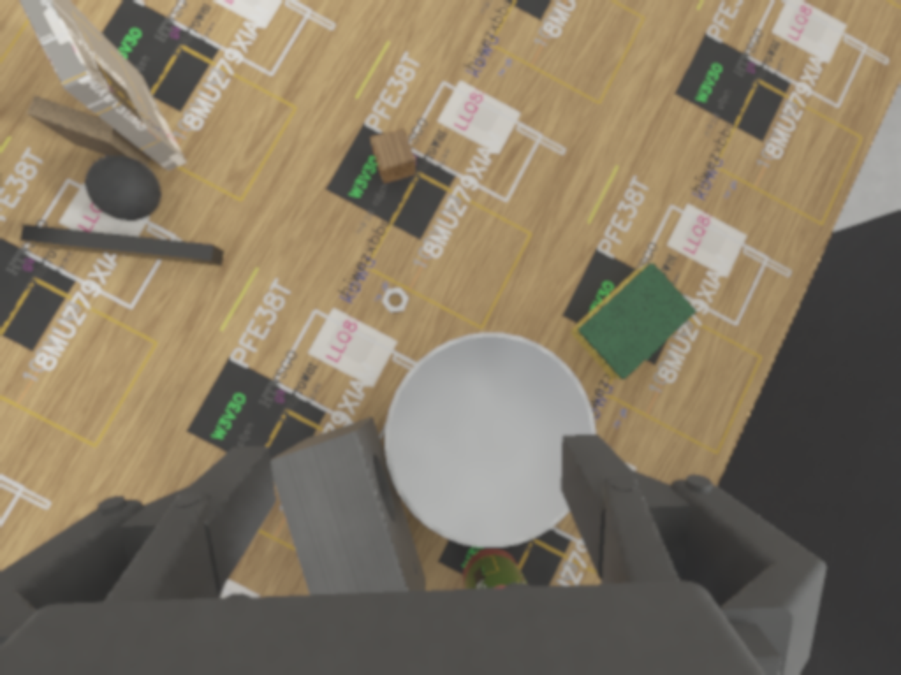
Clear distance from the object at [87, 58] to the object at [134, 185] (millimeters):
8
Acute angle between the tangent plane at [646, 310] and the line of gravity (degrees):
90
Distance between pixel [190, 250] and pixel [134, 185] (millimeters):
60
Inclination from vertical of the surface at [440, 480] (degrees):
51
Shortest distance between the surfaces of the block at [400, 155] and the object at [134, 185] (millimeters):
177
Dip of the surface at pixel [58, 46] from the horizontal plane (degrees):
0
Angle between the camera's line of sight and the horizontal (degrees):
85
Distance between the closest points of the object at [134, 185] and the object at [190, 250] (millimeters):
11
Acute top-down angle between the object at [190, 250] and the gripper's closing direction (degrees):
8
